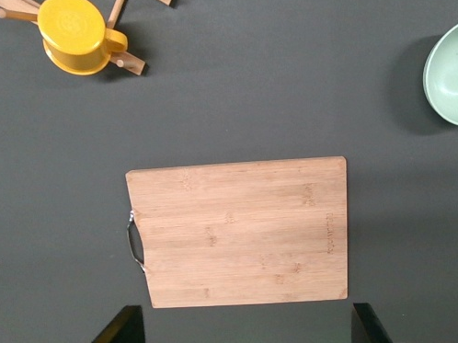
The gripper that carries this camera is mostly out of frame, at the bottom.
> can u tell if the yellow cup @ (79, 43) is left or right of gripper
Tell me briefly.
Going by the photo, left.
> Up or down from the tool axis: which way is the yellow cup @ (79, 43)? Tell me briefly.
Move up.
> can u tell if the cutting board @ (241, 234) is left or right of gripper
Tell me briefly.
Going by the photo, left.
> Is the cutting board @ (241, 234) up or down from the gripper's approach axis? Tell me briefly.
Move the gripper down.
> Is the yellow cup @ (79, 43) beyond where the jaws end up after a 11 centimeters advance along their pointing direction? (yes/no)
Yes.
